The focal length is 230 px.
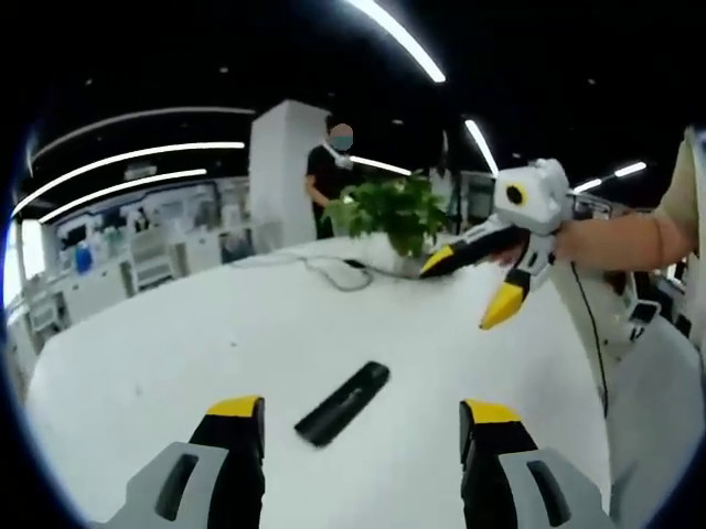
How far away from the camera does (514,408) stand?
221 millimetres

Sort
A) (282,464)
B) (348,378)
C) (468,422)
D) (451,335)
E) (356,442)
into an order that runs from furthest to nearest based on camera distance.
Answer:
(451,335)
(348,378)
(356,442)
(282,464)
(468,422)

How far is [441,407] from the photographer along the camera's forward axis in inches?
9.63

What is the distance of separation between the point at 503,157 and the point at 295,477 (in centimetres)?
418.1

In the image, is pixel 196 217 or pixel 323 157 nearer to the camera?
pixel 323 157

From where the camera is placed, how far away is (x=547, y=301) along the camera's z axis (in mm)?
517

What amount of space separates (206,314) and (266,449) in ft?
1.277

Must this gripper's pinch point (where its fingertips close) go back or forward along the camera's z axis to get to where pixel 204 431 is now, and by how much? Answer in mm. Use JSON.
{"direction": "back", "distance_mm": 65}

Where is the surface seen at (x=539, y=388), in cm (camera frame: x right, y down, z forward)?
(25.4, 15.1, 24.2)

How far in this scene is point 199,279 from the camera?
682mm

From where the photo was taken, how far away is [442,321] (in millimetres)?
445

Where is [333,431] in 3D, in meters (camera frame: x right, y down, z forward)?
(-0.033, 0.155, 0.210)

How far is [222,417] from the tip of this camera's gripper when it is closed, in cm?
7.7

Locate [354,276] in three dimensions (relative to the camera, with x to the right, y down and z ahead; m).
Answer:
(-0.031, -0.025, 0.710)

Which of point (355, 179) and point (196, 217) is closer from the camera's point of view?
point (355, 179)

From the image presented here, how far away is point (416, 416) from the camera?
0.772 feet

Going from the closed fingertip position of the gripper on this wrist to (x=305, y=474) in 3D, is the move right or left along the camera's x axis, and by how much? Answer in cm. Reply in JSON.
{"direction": "left", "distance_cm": 5.4}

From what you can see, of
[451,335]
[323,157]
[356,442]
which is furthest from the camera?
[323,157]

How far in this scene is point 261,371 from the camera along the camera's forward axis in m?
0.298

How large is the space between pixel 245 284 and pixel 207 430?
2.124 feet

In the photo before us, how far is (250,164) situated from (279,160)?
2.436 feet

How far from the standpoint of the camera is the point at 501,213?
238mm

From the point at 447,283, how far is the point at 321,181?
116.7 cm

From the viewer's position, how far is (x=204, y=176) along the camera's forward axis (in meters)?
2.744

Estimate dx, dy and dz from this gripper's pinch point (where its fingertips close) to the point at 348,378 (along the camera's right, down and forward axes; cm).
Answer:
(-2.0, 7.8, 17.5)

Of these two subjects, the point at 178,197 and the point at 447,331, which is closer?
the point at 447,331

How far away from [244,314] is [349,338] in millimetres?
249
